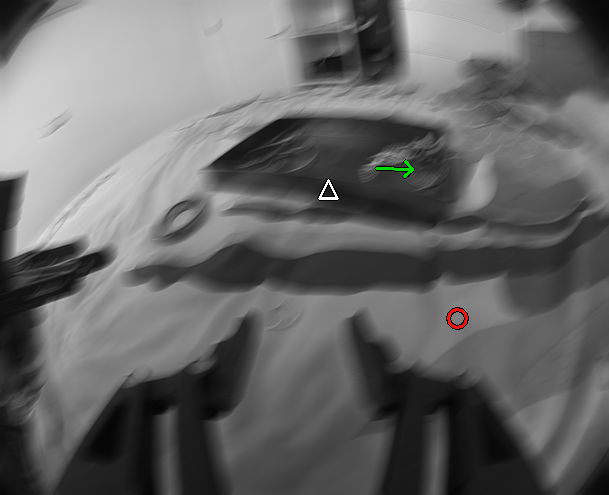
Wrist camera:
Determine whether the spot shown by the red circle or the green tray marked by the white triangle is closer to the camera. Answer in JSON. {"value": "spot shown by the red circle"}
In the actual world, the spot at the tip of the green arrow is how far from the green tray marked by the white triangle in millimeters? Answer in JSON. {"value_mm": 123}
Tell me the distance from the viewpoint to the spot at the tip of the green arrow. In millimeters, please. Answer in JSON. {"value_mm": 266}
